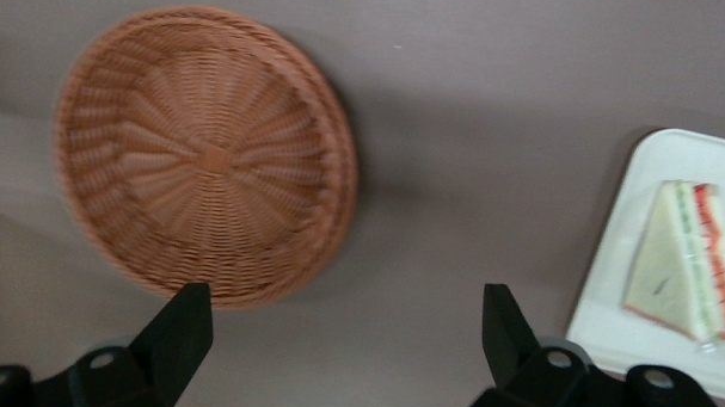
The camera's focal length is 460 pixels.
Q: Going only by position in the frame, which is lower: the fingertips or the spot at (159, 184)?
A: the fingertips
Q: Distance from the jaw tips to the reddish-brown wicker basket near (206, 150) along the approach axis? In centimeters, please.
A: 30.9 centimeters
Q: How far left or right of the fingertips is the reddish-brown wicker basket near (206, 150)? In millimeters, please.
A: 168 millimeters to the left
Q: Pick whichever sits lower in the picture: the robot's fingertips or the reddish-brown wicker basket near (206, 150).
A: the robot's fingertips
